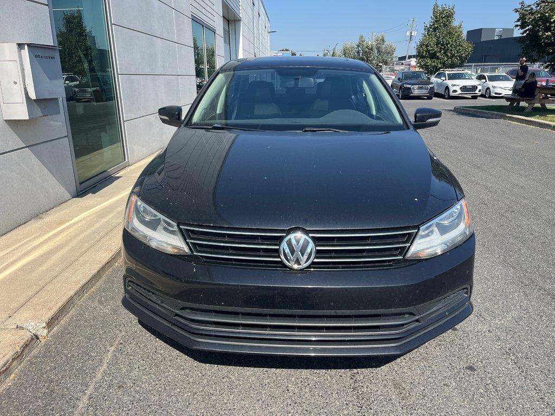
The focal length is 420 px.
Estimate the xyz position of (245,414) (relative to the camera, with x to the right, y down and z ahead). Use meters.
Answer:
(-0.15, 1.01, 2.07)

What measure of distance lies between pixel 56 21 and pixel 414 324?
5.37 metres

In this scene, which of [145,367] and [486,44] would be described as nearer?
[145,367]

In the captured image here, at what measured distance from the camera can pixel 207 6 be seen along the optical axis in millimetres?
14297

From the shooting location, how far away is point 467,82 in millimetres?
24703

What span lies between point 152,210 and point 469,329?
212 centimetres

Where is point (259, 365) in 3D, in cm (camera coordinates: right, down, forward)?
(-10, 89, 241)

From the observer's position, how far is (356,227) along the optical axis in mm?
2002

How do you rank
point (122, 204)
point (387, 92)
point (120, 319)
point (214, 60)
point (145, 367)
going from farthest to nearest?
point (214, 60) → point (122, 204) → point (387, 92) → point (120, 319) → point (145, 367)

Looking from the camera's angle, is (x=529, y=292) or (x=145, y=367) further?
(x=529, y=292)

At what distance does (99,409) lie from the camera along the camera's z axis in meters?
2.10

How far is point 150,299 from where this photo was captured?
220 centimetres

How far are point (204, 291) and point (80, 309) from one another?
1483 mm

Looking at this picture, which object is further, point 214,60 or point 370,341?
point 214,60

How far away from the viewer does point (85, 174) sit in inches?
229

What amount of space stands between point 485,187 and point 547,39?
9901mm

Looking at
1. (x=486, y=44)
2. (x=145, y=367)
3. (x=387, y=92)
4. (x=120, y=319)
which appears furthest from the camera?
(x=486, y=44)

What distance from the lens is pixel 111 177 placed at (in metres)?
6.42

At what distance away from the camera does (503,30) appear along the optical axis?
229 feet

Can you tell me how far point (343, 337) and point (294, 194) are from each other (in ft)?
2.40

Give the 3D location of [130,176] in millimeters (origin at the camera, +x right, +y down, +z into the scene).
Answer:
(-2235, -473, 6453)

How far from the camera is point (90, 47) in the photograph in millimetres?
6121

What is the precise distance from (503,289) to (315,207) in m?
2.03
